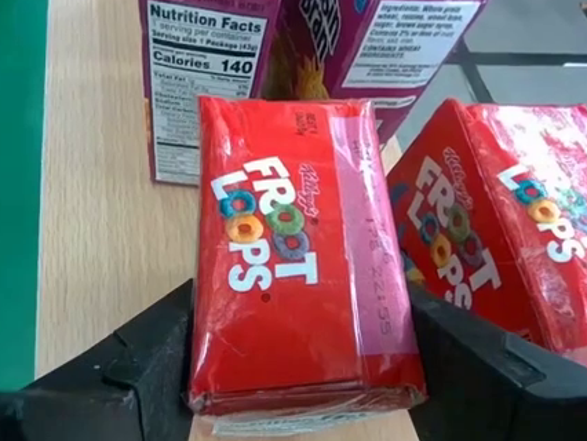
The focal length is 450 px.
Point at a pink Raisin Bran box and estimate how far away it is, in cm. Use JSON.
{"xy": [206, 15], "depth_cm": 13.4}
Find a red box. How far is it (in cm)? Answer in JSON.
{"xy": [303, 349], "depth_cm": 8.3}
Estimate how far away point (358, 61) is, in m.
0.157
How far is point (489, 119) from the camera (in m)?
0.117
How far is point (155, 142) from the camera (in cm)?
19.4
